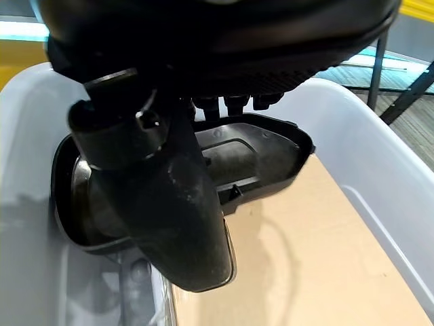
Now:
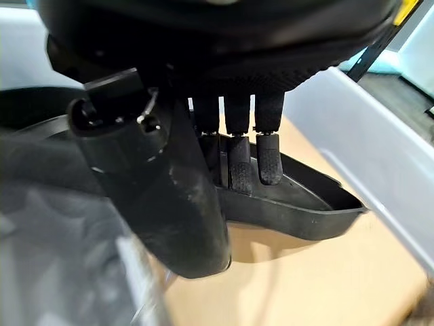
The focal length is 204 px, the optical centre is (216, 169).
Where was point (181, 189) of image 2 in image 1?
on the gripper
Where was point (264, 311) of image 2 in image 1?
out of view
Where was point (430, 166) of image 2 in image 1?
out of view
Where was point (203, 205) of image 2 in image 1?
on the gripper
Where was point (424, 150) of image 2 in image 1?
out of view
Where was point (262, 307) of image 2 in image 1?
out of view
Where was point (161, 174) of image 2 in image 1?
on the gripper
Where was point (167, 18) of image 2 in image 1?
on the gripper
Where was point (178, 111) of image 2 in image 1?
on the gripper
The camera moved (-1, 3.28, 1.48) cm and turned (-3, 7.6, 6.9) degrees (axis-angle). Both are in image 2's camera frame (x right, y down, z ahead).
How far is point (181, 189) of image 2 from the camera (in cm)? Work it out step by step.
Match in image 1: it moves with the camera, so can't triangulate
Depth ≈ 6.6 cm
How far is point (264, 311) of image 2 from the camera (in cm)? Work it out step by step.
Match in image 1: out of view, so can't triangulate
Depth ≈ 15.7 cm
